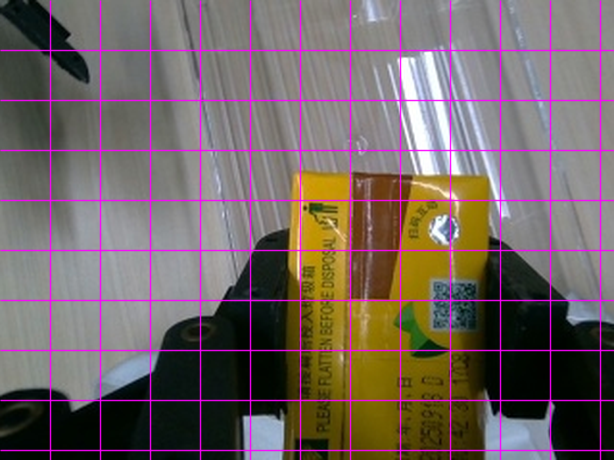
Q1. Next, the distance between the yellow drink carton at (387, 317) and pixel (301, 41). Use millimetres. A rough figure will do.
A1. 240 millimetres.

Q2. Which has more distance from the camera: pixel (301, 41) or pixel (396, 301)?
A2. Pixel (301, 41).

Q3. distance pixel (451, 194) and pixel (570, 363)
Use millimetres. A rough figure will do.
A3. 36 millimetres.

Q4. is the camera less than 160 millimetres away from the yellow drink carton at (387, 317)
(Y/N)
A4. Y.

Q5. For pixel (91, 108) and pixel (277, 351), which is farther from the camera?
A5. Pixel (91, 108).

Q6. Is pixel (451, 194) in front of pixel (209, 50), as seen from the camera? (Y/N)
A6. Y.

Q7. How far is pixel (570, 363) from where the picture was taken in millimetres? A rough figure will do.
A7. 63 millimetres.

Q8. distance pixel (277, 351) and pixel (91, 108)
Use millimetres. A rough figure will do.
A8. 255 millimetres.

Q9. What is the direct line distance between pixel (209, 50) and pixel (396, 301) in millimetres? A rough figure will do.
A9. 247 millimetres.

